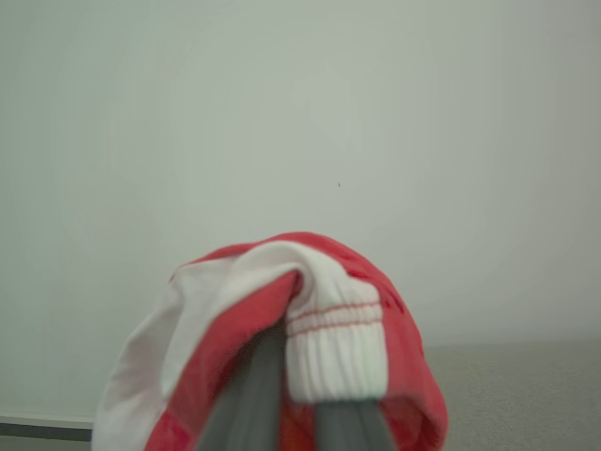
depth of pixel 99,75 -> Looks like 56.0cm.
How far off is pixel 99,175 from whoever took this picture? -> I'd say 59.0cm.
Check whether the distance from the camera to pixel 414,154 is below 30cm. Reply YES or NO. -> NO
